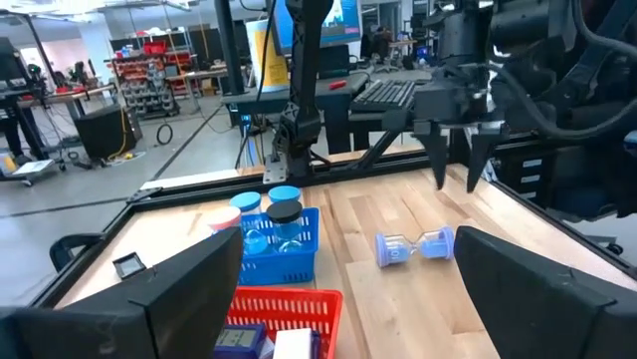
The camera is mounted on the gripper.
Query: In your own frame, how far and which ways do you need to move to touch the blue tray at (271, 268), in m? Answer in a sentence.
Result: Travel 0.075 meters to the left, 0.189 meters down and 0.253 meters forward.
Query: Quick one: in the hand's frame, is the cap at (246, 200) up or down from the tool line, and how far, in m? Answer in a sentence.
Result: The up/down offset of the cap at (246, 200) from the tool axis, in the end effector's frame, is 0.120 meters down.
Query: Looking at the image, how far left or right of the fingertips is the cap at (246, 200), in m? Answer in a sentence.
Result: I'd say 0.115 meters to the left.
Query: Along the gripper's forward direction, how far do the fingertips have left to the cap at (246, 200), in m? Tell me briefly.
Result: Around 0.312 meters forward.
